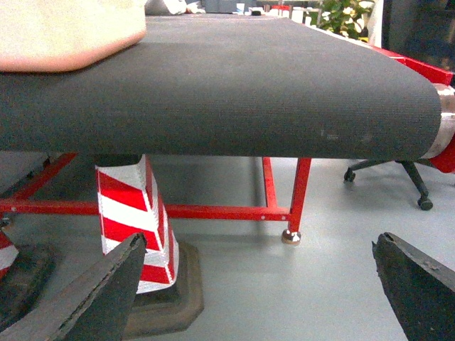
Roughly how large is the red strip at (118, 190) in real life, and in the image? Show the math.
True size ~ 13.0 cm
Endpoints: (97, 181), (145, 203)
Size in the image = sqrt((145 - 97)**2 + (203 - 181)**2) = 53 px
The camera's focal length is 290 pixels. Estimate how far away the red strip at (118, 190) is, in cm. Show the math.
Distance = focal length * true size / size in the image = 290 * 13.0 / 53 = 71.1 cm
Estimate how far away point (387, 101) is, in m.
0.285
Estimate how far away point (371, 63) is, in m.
0.345
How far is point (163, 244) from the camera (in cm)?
84.2
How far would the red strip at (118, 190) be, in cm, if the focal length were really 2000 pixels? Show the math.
Distance = focal length * true size / size in the image = 2000 * 13.0 / 53 = 490.6 cm
